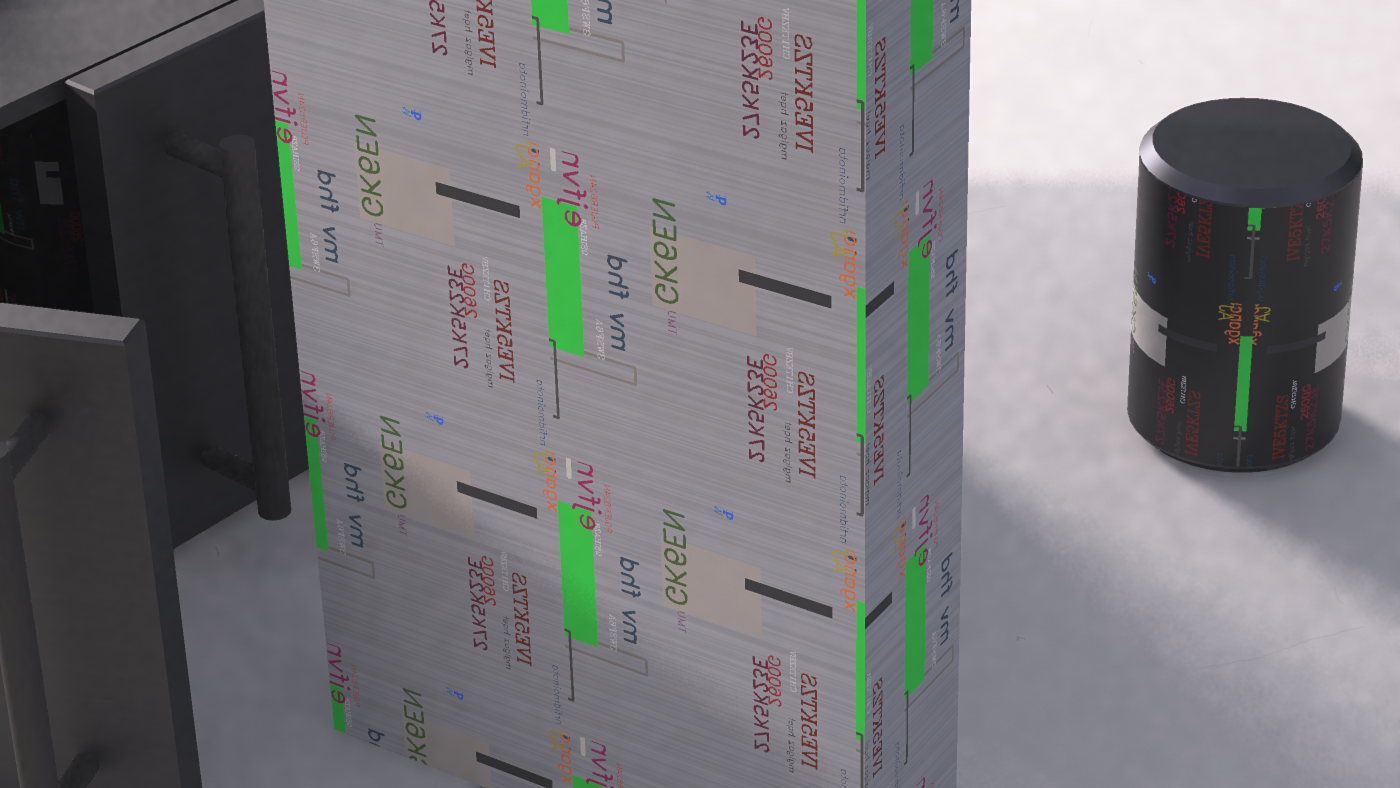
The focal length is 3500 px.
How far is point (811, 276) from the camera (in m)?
0.892
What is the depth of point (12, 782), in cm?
103.5
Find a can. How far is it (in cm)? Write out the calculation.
Location: (1242, 283)
Edge pixels: (1235, 471), (1254, 98)
Size in pixels = √((1254 - 1235)² + (471 - 98)²) = 373 px
Physical size ≈ 12.7 cm
Depth = focal length · physical size / size in pixels = 3500 · 12.7 / 373 = 119.2 cm
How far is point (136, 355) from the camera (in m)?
0.949
